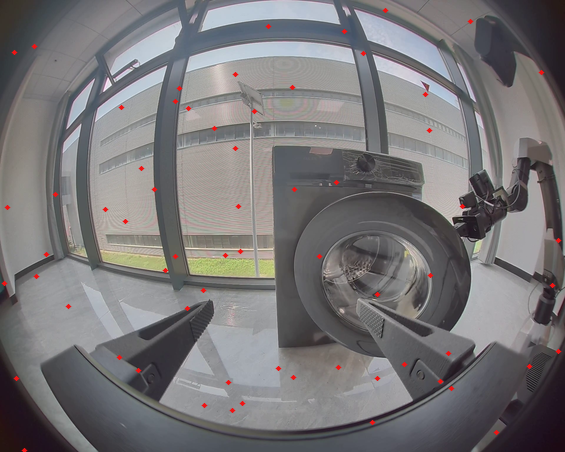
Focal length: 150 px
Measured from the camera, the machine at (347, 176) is 44.2cm away.
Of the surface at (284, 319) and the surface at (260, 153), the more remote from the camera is the surface at (260, 153).
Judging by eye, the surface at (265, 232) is 108.1cm from the camera.
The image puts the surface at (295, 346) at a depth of 59.4cm.
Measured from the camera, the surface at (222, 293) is 103.4cm away.
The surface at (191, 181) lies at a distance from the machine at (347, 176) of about 106.1cm.
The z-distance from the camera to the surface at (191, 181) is 101.3cm.
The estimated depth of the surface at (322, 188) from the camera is 45.2cm.
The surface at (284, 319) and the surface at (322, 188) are 51.0cm apart.
